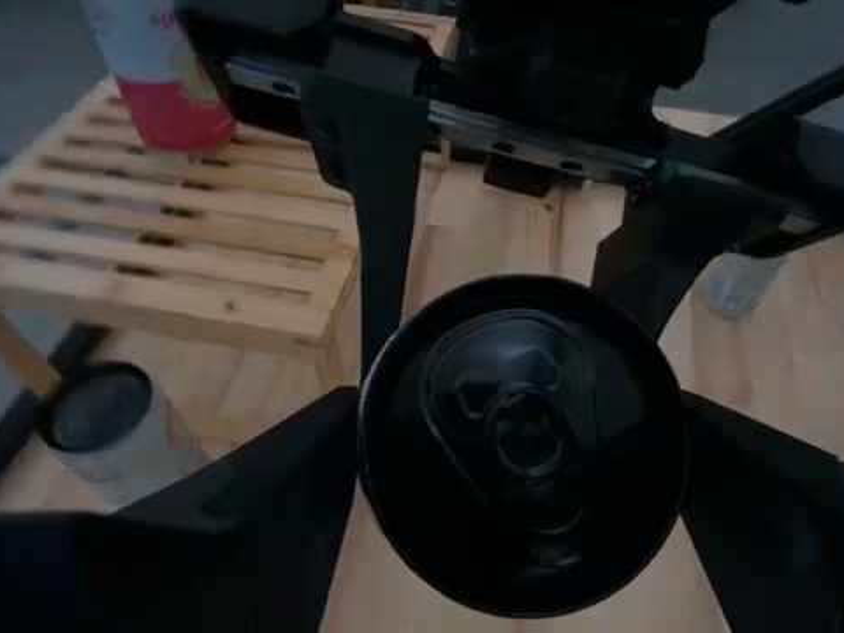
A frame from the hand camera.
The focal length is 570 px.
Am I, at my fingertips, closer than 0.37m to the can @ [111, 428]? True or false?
True.
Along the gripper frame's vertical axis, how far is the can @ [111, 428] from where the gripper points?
0.091m down.
